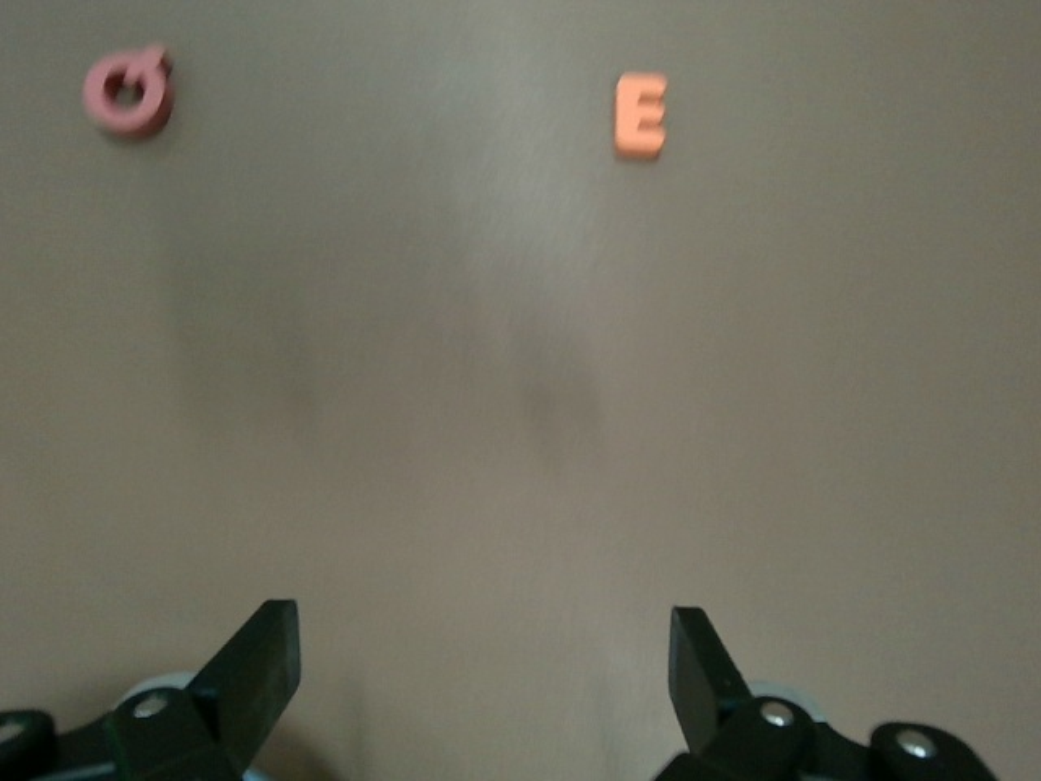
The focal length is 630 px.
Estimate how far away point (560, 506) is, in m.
0.26
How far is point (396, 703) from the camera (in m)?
0.25
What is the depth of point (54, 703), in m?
0.24
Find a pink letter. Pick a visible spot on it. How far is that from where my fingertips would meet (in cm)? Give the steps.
Where the fingertips would meet: pixel (486, 635), depth ≈ 16.4 cm
Pink letter: pixel (142, 69), depth ≈ 25.9 cm
Forward = object depth - fingertip depth = 25.9 - 16.4 = 9.5 cm
Right of the fingertips ≈ -14.9 cm
Down from the fingertips ≈ -19.8 cm
Straight-line distance = √(forward² + right² + down²) = √(9.5² + (-14.9)² + (-19.8)²) = 26.5 cm
